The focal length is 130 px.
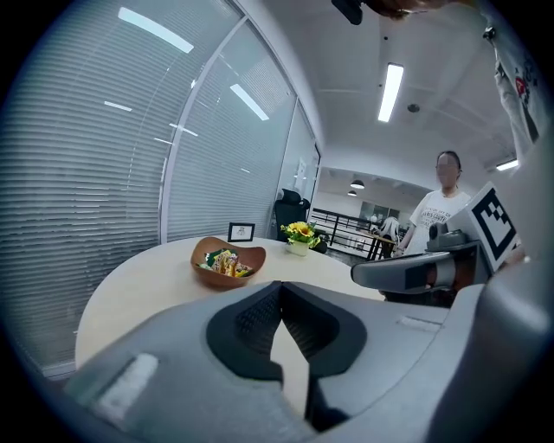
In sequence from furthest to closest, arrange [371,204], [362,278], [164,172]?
[371,204], [164,172], [362,278]

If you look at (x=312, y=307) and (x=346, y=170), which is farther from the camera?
(x=346, y=170)

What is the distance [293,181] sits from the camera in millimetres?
1832

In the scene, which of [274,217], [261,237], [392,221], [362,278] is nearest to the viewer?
[362,278]

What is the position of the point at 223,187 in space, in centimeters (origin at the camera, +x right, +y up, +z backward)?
(-36.6, 21.6, -82.5)

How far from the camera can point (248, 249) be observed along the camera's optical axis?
486 millimetres

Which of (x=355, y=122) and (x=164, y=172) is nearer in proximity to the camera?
(x=164, y=172)

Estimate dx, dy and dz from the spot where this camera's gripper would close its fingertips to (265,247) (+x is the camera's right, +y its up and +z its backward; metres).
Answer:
(-0.082, -0.106, -0.611)

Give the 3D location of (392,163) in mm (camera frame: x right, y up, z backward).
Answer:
(2731, 1335, -2406)

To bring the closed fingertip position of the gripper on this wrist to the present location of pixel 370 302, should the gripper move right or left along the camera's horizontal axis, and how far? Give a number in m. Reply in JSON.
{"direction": "right", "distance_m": 0.047}

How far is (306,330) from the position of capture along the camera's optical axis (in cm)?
7.2

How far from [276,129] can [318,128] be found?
67.64 inches

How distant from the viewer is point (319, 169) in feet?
10.636

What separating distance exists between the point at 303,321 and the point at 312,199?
3.406m

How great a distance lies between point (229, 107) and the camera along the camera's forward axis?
656 millimetres

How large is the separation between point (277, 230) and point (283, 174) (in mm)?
676

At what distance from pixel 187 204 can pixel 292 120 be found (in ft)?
4.870

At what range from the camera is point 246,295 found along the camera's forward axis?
0.081 meters

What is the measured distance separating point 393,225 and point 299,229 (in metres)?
2.270

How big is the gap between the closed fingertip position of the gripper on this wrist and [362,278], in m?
0.077

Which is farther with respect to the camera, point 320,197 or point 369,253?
point 320,197

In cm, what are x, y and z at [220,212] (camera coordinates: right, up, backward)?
(-39.9, 4.9, -85.3)

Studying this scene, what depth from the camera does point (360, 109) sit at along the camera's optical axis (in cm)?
203.3

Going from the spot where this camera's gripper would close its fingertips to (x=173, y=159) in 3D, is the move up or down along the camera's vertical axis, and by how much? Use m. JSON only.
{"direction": "up", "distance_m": 0.337}

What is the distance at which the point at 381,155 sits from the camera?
250.3 cm

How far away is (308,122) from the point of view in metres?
1.805

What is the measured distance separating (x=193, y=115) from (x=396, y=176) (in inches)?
149.70
